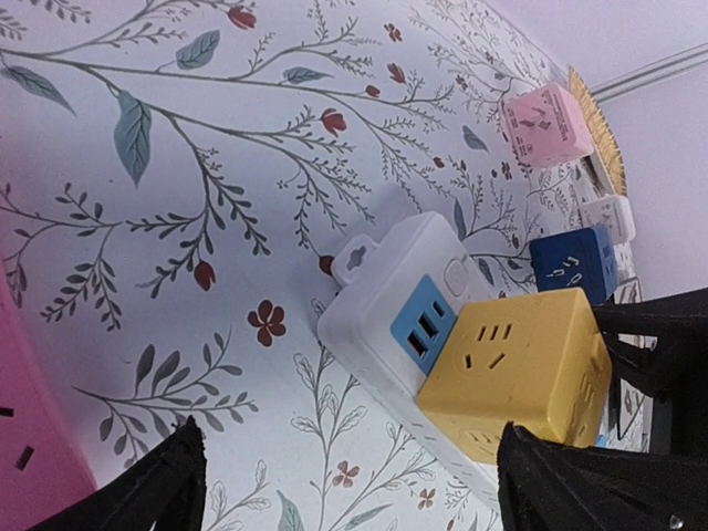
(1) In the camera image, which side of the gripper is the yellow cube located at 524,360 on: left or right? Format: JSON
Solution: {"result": "right"}
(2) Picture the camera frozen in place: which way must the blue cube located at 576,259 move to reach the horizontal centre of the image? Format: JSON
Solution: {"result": "left"}
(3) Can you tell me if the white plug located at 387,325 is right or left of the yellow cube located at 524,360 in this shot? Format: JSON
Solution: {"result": "left"}
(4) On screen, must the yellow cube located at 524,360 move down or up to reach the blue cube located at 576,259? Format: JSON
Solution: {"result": "up"}
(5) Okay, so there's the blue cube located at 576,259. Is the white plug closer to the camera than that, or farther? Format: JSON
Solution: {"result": "closer"}
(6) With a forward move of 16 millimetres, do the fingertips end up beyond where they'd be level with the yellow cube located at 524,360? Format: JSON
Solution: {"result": false}
